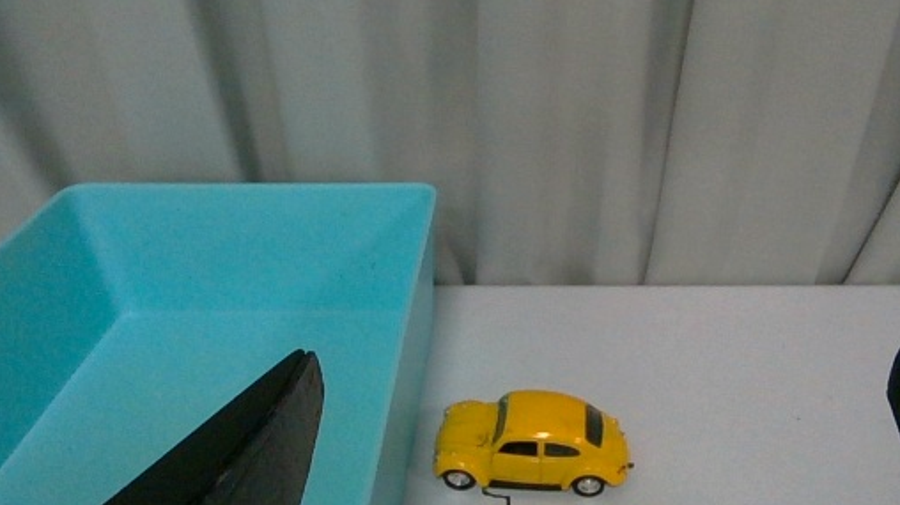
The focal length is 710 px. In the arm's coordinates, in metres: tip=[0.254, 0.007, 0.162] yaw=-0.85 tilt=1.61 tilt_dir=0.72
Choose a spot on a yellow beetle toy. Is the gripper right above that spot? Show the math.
Yellow beetle toy: at (532, 443)
Where the gripper would land: below the image
Offset right in the image ≈ -0.004 m
Offset up in the image ≈ 0.186 m
Image right, in the arm's axes = (cos(yaw), sin(yaw)) = (cos(-0.85), sin(-0.85)) = (0.660, -0.751)
Image up, in the arm's axes = (-sin(yaw), cos(yaw)) = (0.751, 0.660)
Move = offset right * image right + offset up * image up = -0.004 * (0.660, -0.751) + 0.186 * (0.751, 0.660) = (0.137, 0.126) m
New position = tip + move = (0.254, 0.007) + (0.137, 0.126) = (0.391, 0.133) m
Distance to move = sqrt(0.137^2 + 0.126^2) = 0.186 m
Lined up (within 0.02 m)? 0.186 >= 0.02, so no
